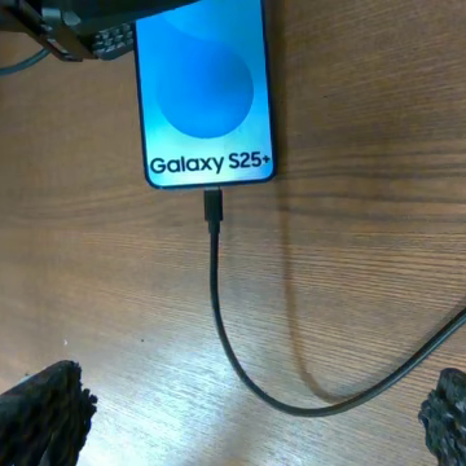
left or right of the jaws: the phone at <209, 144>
Left
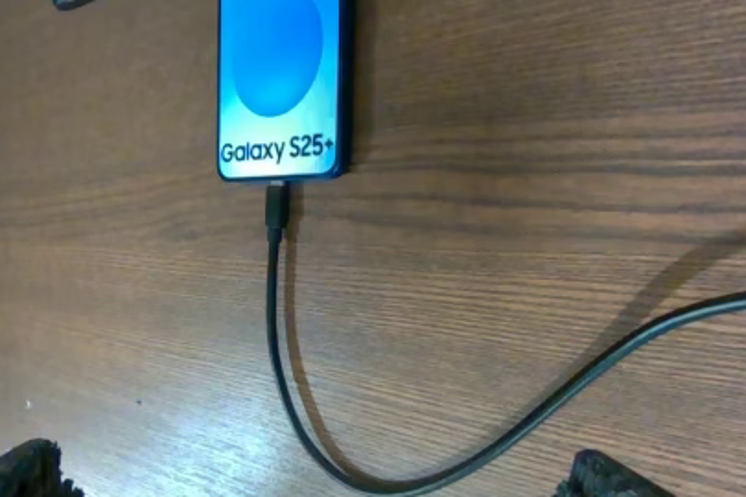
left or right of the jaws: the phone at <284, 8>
Left
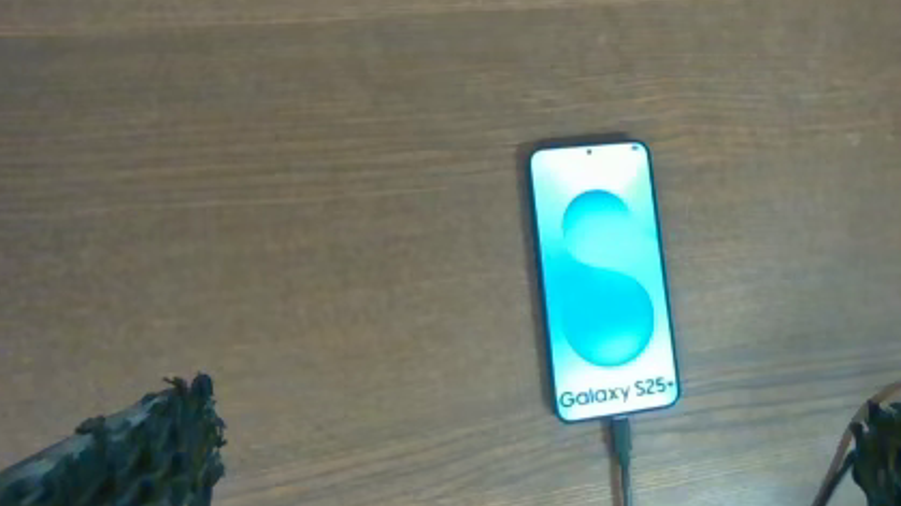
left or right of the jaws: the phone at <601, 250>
Right
